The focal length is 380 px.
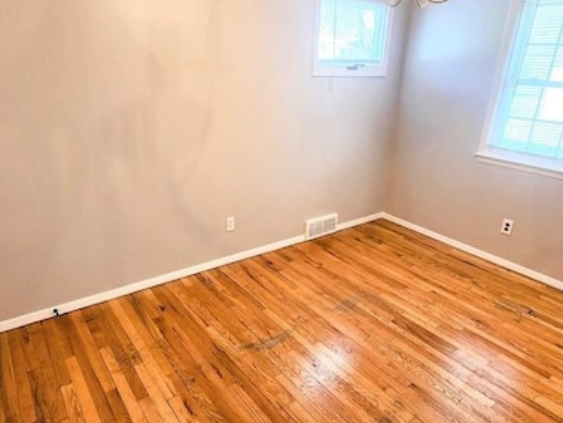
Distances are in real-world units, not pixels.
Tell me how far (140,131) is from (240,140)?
73cm

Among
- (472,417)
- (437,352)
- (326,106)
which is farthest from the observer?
(326,106)

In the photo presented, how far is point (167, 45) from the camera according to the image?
2444 mm

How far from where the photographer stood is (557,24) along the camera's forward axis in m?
2.68

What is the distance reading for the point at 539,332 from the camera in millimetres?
2342

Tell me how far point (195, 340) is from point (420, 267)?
6.40ft

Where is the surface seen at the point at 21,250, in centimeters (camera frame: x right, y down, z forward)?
(-153, 24, 229)

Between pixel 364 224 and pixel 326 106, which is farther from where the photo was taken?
pixel 364 224

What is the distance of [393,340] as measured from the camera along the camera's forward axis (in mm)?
2266

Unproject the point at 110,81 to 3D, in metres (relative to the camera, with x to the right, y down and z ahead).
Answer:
(-0.98, -0.75, 2.31)

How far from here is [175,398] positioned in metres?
1.84

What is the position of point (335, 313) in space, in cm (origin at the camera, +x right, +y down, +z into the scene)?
(38, 71, 253)

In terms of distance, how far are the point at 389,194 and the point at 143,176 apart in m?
2.60

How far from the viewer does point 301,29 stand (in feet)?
9.65

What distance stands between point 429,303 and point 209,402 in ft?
5.51

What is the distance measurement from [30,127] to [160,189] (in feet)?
2.62

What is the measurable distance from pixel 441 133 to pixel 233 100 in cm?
195

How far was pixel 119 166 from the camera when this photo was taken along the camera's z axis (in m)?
2.46

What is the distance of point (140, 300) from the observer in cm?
265

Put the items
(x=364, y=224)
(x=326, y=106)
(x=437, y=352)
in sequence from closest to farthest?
(x=437, y=352) → (x=326, y=106) → (x=364, y=224)

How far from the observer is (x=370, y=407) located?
1.80m

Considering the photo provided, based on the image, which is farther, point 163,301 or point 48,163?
point 163,301
